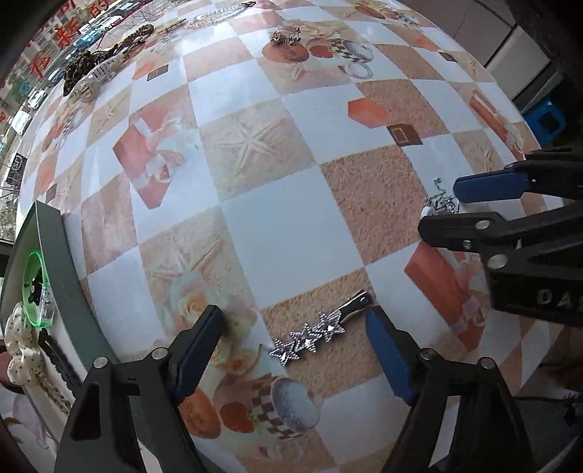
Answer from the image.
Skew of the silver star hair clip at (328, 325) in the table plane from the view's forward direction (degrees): 60
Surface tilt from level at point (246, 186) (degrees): 0
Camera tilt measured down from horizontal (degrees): 79
